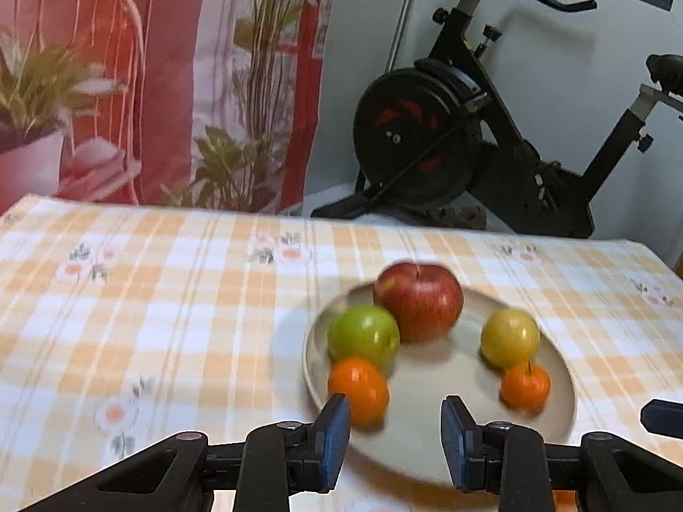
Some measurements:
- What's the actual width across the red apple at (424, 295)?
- Approximately 5.3 cm.
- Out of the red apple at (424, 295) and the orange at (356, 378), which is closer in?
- The orange.
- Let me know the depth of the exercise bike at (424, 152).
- Approximately 136.8 cm.
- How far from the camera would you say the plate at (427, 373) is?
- Approximately 33.0 cm.
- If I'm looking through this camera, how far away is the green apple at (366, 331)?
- Approximately 29.6 cm.
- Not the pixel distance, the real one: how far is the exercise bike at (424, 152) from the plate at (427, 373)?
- Approximately 115.6 cm.
